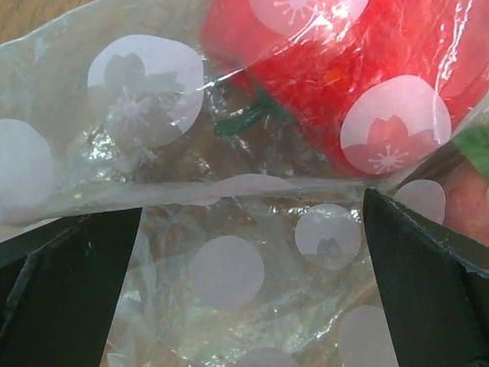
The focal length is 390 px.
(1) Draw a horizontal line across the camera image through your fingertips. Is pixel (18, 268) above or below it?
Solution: Below.
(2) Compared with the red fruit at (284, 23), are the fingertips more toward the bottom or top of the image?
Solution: Bottom.
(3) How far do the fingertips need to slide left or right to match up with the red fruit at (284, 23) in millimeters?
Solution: Right: 11 millimetres.
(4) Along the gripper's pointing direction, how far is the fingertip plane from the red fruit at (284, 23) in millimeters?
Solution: 10 millimetres.
